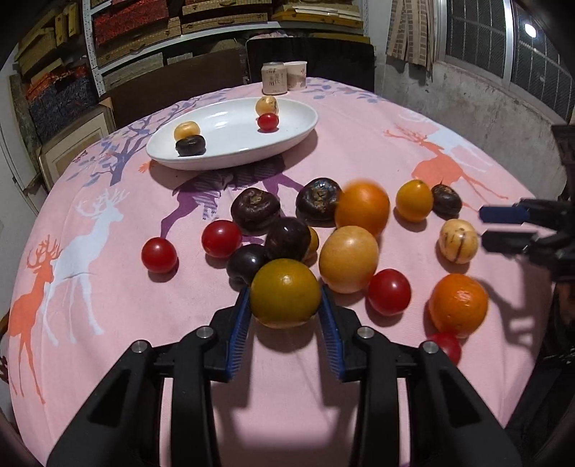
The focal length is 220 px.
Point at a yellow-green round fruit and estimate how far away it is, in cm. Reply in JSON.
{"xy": [285, 293], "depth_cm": 10.0}
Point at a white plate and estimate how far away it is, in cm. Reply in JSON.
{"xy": [230, 161], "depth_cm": 21.8}
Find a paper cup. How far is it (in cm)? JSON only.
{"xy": [296, 75], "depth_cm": 48.0}
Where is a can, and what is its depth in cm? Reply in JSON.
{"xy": [274, 77], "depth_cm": 45.4}
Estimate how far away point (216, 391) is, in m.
0.105
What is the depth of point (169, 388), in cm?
10.3
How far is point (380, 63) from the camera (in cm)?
123.6
